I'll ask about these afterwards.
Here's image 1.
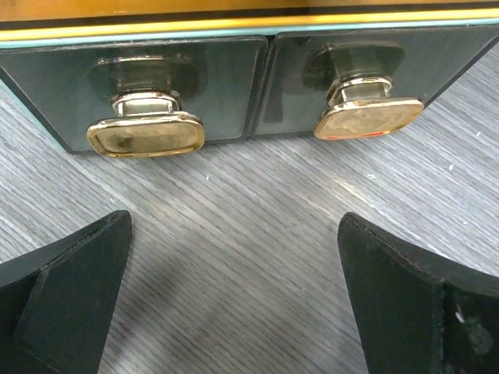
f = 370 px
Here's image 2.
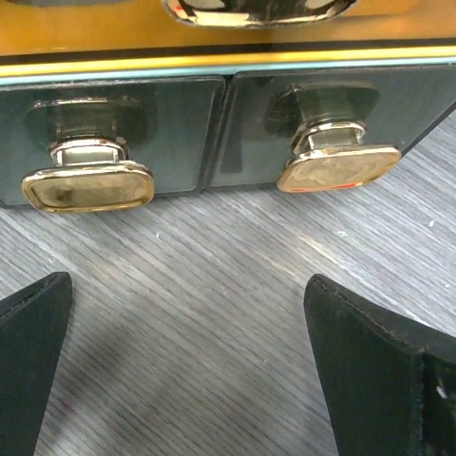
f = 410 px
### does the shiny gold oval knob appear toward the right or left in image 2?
left

